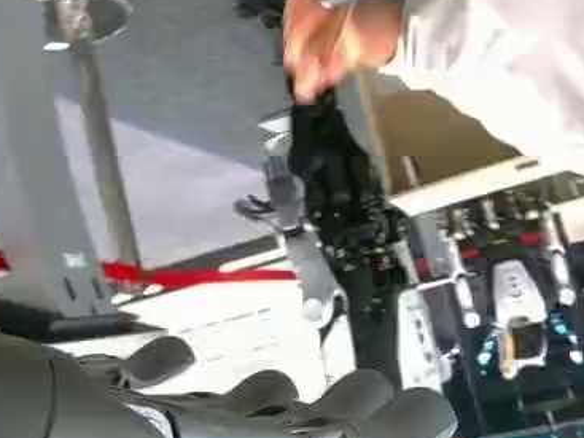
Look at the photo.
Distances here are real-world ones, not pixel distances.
Q1. Tell me how far it is between the spot at (373, 269) and the spot at (8, 137).
A1. Around 3.6 feet.

Q2. Find the real distance, not the image one, between the spot at (3, 277) and the spot at (29, 199).
A2. Around 0.5 feet.

Q3. Give an estimate of the distance between the spot at (430, 107) and the spot at (398, 120).
A3. Around 0.4 feet.

